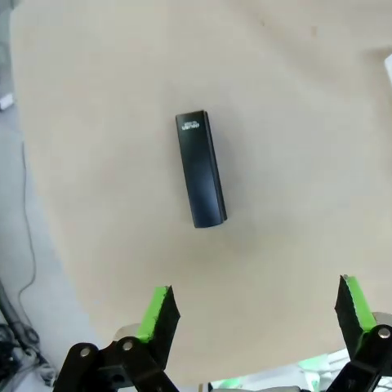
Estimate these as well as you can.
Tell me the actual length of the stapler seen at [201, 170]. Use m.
Approximately 0.109m

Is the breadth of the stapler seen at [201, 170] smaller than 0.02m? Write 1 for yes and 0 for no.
0

